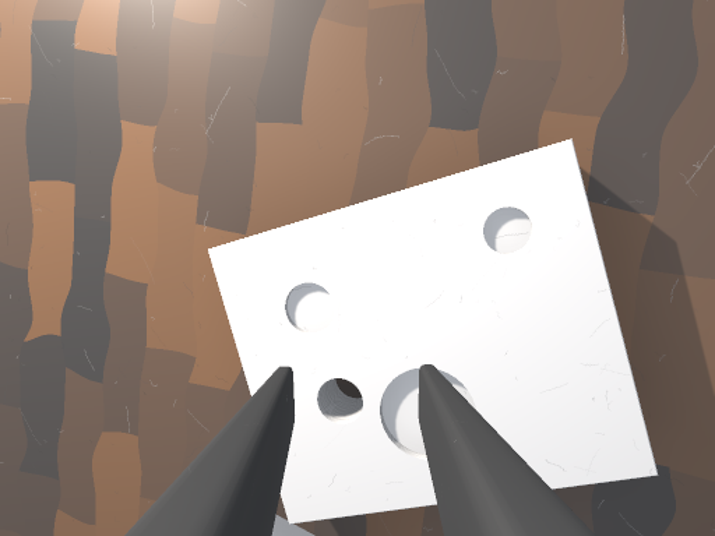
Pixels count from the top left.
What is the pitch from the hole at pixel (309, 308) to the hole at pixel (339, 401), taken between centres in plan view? 48 mm
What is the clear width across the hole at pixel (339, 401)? 23 mm
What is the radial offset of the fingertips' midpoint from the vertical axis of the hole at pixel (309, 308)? 45 mm
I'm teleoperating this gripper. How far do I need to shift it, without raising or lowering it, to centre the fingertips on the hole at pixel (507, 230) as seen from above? 62 mm
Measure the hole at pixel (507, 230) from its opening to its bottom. 4 mm
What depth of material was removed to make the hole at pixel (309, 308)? 3 mm
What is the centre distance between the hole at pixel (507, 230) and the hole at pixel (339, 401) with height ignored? 112 mm
